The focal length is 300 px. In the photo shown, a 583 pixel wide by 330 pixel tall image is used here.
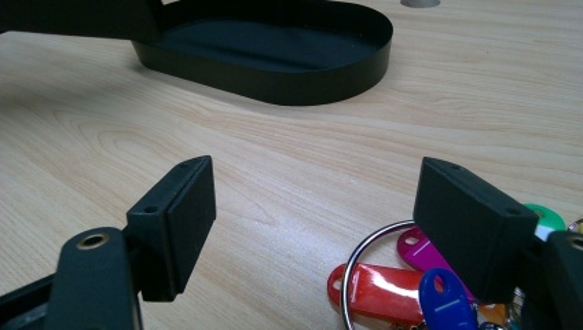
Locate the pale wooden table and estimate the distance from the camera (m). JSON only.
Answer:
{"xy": [275, 158], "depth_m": 0.200}

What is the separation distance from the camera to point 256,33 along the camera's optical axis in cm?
35.5

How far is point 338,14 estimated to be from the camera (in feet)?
1.060

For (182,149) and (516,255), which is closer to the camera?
(516,255)

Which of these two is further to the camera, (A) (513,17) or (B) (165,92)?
(A) (513,17)

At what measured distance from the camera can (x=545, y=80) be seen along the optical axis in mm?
238

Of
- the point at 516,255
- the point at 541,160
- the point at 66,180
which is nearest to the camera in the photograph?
the point at 516,255

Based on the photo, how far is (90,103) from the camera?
0.275m

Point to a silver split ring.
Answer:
(347,277)

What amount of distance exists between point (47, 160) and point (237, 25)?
261mm

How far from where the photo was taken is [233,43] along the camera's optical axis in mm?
342

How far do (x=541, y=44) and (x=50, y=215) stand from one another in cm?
42.1

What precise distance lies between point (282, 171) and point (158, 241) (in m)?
0.126

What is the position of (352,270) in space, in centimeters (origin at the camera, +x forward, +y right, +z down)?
(13.3, 2.8, 4.7)

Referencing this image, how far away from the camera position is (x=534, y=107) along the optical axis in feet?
0.702

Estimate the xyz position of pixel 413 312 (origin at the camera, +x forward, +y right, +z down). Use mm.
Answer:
(115, 47, 57)

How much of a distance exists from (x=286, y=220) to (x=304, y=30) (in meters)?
0.262

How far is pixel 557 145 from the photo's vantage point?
186mm

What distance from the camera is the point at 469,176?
8.3cm
